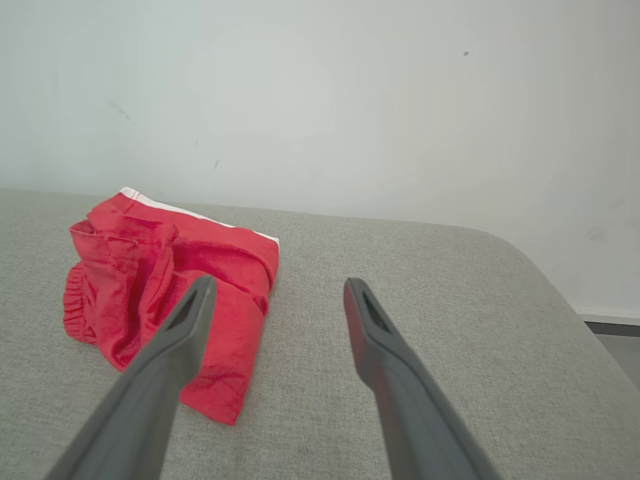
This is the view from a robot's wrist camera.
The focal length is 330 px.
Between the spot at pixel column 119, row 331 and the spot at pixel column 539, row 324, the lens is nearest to the spot at pixel column 119, row 331.
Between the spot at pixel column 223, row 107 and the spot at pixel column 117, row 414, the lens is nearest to the spot at pixel column 117, row 414.
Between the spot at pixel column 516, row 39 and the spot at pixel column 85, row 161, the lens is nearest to the spot at pixel column 516, row 39.
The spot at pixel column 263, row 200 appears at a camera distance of 60.7 centimeters.
